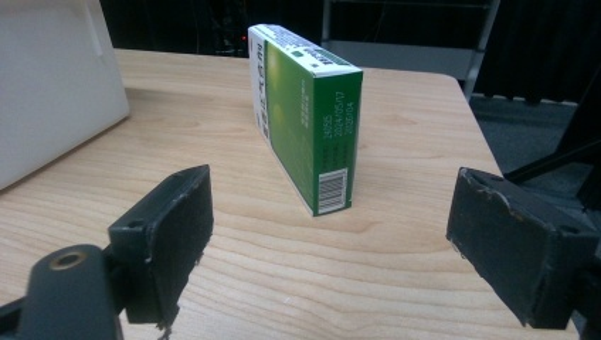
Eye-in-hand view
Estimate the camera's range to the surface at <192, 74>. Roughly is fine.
About 45 cm
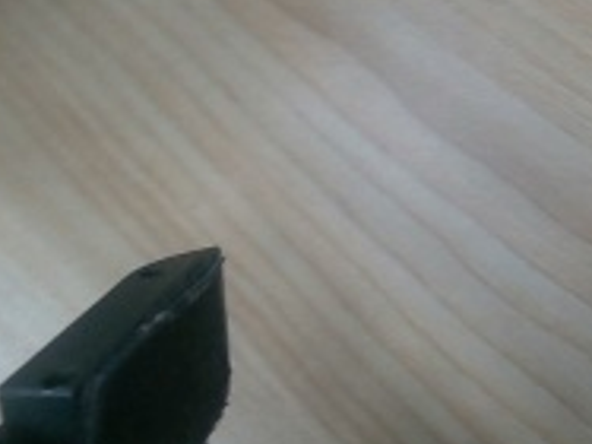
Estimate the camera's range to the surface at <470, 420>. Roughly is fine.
About 13 cm
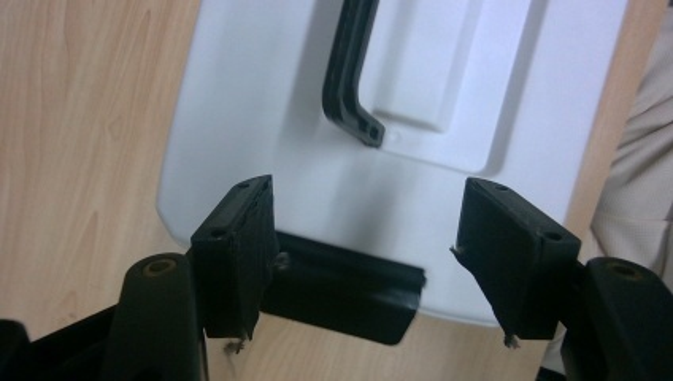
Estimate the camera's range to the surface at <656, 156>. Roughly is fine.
About 32 cm
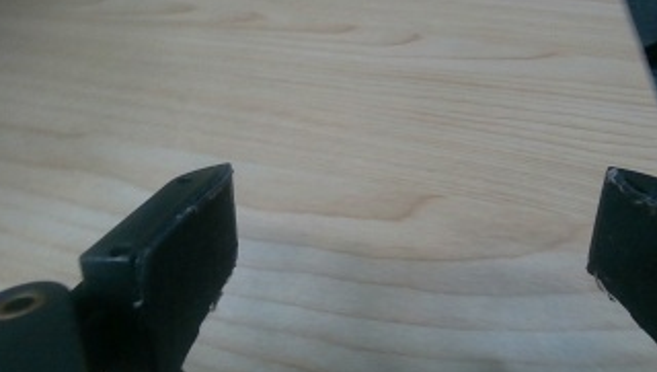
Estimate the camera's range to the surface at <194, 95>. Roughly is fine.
About 19 cm
